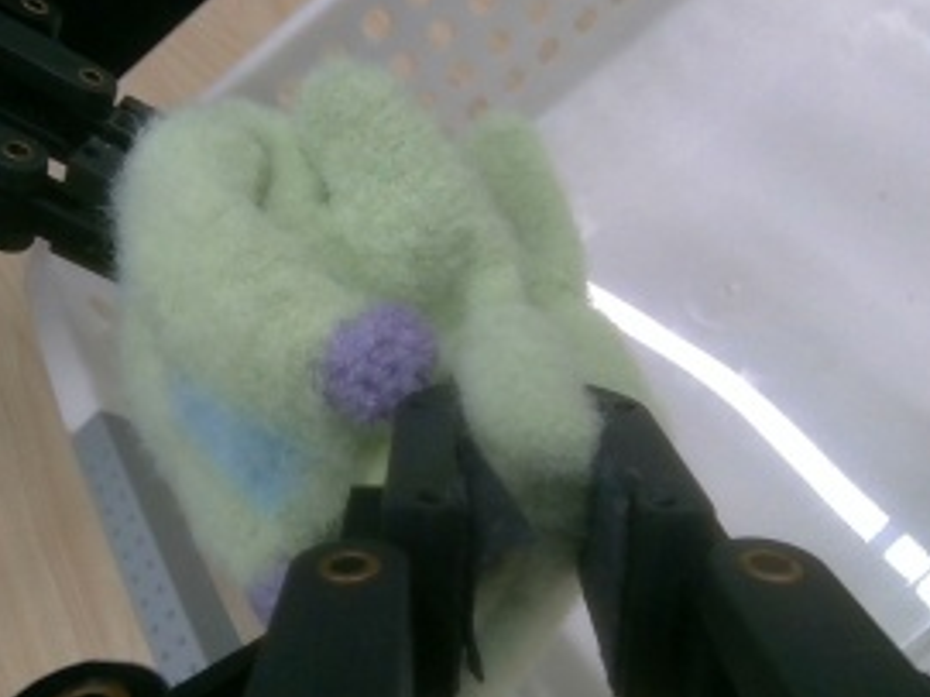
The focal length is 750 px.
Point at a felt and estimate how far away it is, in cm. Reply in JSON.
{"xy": [351, 248], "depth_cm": 9.4}
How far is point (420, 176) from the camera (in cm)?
9.4
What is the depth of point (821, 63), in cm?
22.5
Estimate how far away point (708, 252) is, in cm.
21.7
